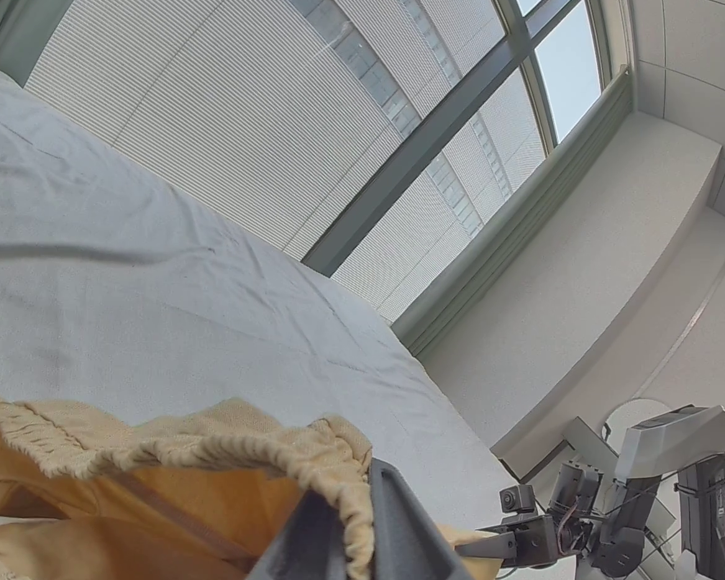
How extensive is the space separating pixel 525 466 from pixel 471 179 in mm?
2132

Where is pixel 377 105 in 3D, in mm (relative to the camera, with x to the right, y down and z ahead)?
(69, -807, 1299)

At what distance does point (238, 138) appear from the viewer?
3.568ft

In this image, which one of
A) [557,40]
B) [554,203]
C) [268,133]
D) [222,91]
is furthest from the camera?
[554,203]

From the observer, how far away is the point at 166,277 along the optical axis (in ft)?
1.588

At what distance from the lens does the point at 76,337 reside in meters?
0.262

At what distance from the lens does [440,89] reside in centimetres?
139.8

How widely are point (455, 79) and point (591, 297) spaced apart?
4.906 feet

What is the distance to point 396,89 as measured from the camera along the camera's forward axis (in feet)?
4.253

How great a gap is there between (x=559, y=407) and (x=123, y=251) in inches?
109.61

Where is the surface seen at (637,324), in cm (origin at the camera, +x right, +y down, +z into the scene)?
(216.3, 25.9, 206.7)

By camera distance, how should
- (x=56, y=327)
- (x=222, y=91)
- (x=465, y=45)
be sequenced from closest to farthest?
(x=56, y=327) → (x=222, y=91) → (x=465, y=45)

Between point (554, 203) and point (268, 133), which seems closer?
point (268, 133)

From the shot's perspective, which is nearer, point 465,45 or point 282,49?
point 282,49

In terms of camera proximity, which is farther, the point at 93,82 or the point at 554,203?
the point at 554,203

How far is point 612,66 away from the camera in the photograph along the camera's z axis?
1764 millimetres

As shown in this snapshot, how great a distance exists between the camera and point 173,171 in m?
1.021

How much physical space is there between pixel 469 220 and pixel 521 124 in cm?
67.9

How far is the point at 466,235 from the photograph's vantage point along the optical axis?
193.0cm

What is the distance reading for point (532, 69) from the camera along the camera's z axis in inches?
58.27

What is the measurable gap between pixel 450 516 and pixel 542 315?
1715 mm

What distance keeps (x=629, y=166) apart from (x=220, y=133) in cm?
258.8

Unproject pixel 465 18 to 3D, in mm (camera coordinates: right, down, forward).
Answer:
(495, -1290, 1217)
